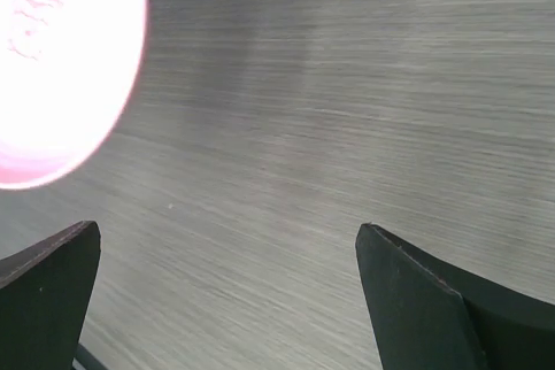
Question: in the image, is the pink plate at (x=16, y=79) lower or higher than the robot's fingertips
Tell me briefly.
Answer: The pink plate at (x=16, y=79) is higher in the image.

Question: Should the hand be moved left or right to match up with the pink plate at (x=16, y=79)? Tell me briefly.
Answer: Looks like left.

